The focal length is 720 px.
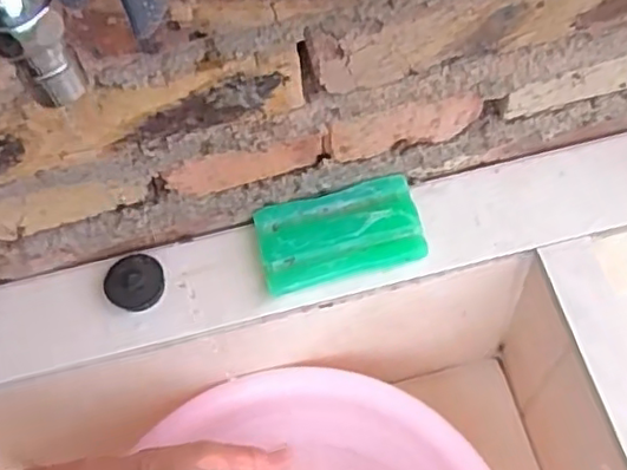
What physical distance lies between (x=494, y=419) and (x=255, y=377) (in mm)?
223

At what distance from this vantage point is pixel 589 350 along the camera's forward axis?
1.410 ft

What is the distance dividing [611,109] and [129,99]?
0.310 metres

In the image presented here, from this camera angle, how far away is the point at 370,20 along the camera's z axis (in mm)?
355

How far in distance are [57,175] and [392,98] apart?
0.191 meters

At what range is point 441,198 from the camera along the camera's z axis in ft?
1.587

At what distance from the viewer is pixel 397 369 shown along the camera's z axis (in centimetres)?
59.4

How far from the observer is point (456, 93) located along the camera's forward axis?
0.416 meters

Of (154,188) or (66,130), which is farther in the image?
(154,188)

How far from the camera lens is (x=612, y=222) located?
46.6cm

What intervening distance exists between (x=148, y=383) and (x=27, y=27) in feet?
1.176

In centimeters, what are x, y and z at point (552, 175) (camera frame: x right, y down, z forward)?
(16.2, -4.1, 48.7)

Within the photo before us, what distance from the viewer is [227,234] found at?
0.485m

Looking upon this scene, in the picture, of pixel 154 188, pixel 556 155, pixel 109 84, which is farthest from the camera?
pixel 556 155

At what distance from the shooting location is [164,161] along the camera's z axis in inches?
16.20

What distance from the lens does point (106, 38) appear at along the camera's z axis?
0.324 meters

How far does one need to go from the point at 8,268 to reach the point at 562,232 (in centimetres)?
35.9

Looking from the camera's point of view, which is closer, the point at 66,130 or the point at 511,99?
the point at 66,130

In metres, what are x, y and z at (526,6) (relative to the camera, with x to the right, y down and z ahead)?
(0.109, -0.117, 0.368)

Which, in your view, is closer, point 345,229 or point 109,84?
point 109,84

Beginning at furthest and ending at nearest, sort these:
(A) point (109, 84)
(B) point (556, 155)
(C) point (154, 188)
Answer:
1. (B) point (556, 155)
2. (C) point (154, 188)
3. (A) point (109, 84)

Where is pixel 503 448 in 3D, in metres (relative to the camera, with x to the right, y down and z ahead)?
(0.161, 0.181, 0.608)
